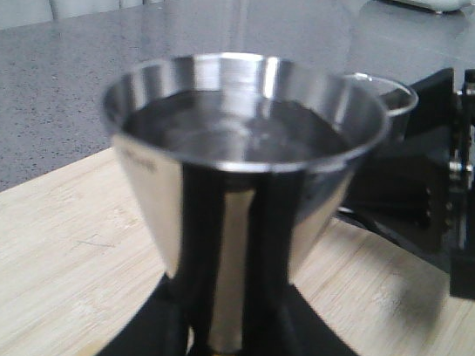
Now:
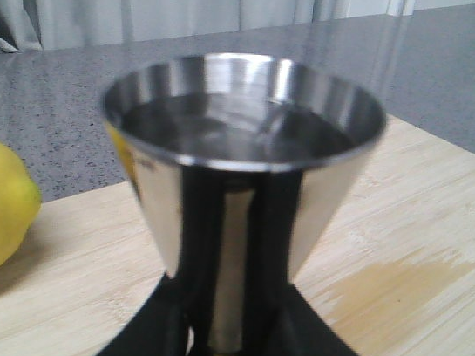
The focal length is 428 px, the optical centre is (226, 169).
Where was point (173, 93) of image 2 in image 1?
moved
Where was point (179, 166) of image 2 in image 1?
moved
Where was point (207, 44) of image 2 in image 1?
[7, 40]
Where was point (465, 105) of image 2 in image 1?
hidden
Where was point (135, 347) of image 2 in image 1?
on the gripper
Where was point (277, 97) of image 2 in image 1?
moved
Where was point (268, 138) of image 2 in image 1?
moved
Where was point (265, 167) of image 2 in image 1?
moved
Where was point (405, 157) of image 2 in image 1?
hidden
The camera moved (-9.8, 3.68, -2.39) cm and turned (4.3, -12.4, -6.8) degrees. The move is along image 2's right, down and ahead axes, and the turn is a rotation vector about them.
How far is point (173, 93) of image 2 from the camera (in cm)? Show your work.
Same point in image 1: it moved, so can't triangulate
Depth by eye ≈ 9.6 cm
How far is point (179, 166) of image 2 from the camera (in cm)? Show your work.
Same point in image 1: it moved, so can't triangulate
Depth by eye ≈ 5.7 cm
